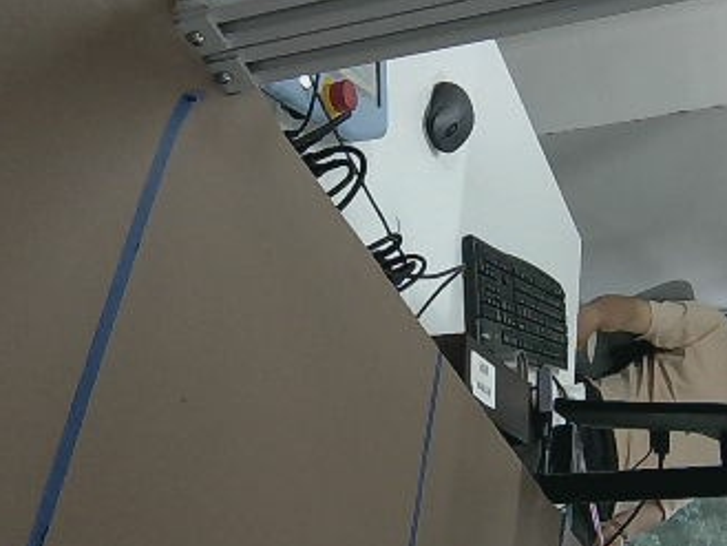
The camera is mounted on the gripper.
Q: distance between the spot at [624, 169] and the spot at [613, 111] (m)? 0.186 m
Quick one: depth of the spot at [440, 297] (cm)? 120.6 cm
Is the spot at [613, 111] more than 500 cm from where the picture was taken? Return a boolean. false
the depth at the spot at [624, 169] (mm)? 2608 mm
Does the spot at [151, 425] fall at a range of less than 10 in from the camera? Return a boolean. false
